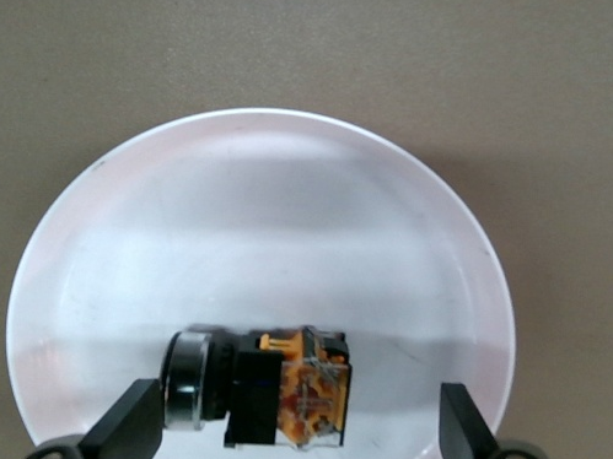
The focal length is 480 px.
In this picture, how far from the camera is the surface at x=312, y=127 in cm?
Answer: 16.1
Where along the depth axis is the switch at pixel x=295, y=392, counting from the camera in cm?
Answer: 16.8
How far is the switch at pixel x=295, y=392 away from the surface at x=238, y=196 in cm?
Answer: 7.3
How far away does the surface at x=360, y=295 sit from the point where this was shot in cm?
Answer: 18.6
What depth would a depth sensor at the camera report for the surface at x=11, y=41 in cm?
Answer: 17.3
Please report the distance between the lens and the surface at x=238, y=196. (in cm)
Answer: 17.8
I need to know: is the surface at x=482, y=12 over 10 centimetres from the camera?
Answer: yes
